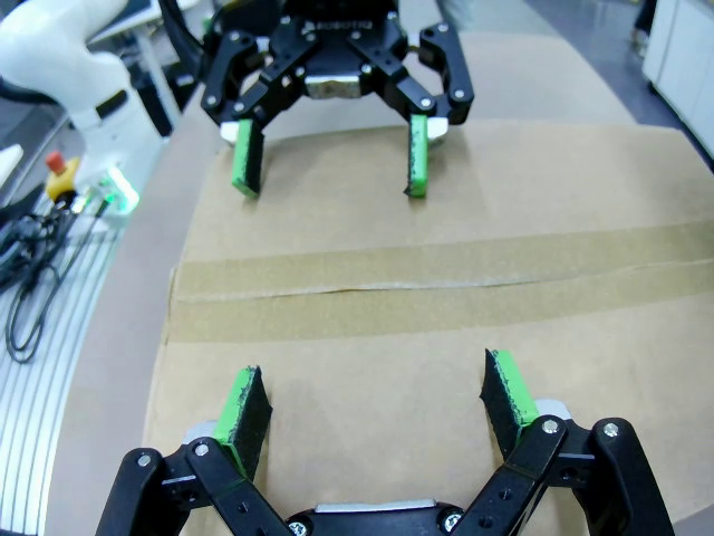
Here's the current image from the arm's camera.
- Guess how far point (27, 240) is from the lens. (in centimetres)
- 56.5 cm.
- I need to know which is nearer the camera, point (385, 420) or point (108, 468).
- Point (385, 420) is closer.
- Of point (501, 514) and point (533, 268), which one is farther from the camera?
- point (533, 268)
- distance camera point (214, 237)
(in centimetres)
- Its depth is about 21.5 cm.
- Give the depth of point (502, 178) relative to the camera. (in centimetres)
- 21.9 cm or so.
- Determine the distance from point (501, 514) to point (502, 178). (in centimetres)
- Straight line: 18.9 cm.
